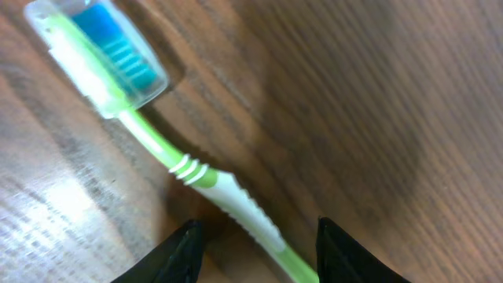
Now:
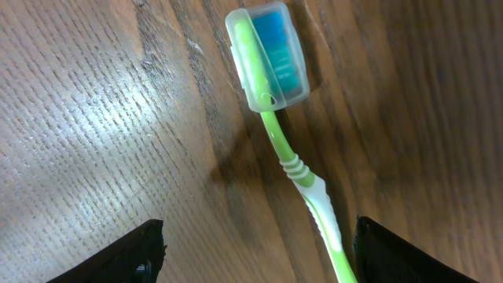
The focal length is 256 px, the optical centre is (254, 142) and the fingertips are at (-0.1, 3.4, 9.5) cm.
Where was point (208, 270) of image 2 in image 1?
out of view
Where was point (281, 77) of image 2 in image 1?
[127, 70]
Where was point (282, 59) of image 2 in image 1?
[121, 50]
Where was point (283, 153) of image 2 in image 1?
[168, 156]
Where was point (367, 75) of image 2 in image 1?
[230, 48]
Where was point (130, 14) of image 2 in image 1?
out of view
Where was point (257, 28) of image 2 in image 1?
[78, 23]
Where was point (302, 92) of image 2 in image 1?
[163, 82]
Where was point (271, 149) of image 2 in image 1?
[157, 161]
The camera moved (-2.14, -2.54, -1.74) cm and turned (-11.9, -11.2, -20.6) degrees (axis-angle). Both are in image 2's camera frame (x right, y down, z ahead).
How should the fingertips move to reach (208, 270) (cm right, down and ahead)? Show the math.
In image 1: out of view, so can't triangulate
Depth by eye ≈ 13.6 cm
Right of the camera = (x − centre x) × depth ÷ focal length = (208 − 254) × 13.6 ÷ 256 = -2.4 cm
Down from the camera = (y − centre y) × depth ÷ focal length = (270 − 142) × 13.6 ÷ 256 = 6.8 cm
From the fingertips = (right, down, depth) − fingertips = (-2.4, 6.8, 13.6) − (-0.1, 3.4, 9.5) = (-2.3, 3.4, 4.1) cm
Would closing now pinch that exact spot? no
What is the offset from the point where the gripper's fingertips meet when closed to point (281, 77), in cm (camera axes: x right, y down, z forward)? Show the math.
In image 1: (127, 70)
Lens distortion: small
Corrected for the turn = (127, 70) rotated by (11.9, 11.2, 20.6) degrees = (218, -18)
Disparity in y = -18 − 77 = -95 px
Pixels from centre = -18 − 142 = -160 px
Depth = (focal length × move down − pixels from centre × move ahead) ÷ disparity = (256 × (-2.54) − (-160) × (-1.74)) ÷ (-95) = (-650.24 − 278.4) ÷ (-95) = -928.64 ÷ (-95) = 9.8 cm
Right of the camera = (x − centre x) × depth ÷ focal length = (281 − 254) × 9.8 ÷ 256 = 1.0 cm
Down from the camera = (y − centre y) × depth ÷ focal length = (77 − 142) × 9.8 ÷ 256 = -2.5 cm
From the fingertips = (right, down, depth) − fingertips = (1.0, -2.5, 9.8) − (-0.1, 3.4, 9.5) = (1.1, -5.9, 0.3) cm
Would closing now pinch that exact spot? no
